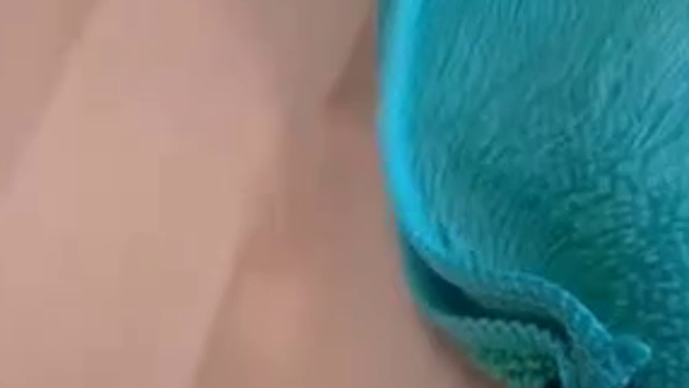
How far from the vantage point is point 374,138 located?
14.1cm

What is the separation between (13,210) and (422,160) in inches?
2.77

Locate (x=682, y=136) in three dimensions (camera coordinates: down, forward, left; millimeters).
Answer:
(-10, 124, -56)

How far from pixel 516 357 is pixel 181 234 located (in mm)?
60

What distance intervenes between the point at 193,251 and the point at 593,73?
74mm

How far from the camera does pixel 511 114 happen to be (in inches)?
5.24

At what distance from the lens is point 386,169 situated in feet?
0.433

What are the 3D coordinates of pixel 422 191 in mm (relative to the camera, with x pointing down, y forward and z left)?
(0, 130, -13)

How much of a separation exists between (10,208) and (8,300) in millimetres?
17

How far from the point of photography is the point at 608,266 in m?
0.116

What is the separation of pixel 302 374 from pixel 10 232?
0.188 ft

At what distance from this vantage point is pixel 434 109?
0.136 metres

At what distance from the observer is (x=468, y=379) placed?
118 millimetres

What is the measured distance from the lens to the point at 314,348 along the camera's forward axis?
125 mm

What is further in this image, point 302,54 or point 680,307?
point 302,54

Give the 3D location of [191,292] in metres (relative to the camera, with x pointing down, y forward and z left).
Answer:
(0.016, 0.133, 0.024)

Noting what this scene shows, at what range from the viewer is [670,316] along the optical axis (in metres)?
0.110

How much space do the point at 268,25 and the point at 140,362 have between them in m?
0.067

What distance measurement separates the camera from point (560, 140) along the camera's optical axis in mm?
128
